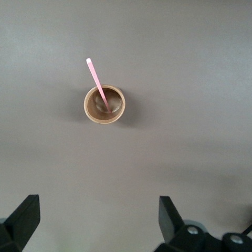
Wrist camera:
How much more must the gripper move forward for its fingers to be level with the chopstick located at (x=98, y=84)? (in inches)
9.3in
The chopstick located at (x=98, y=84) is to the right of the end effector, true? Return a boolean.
false
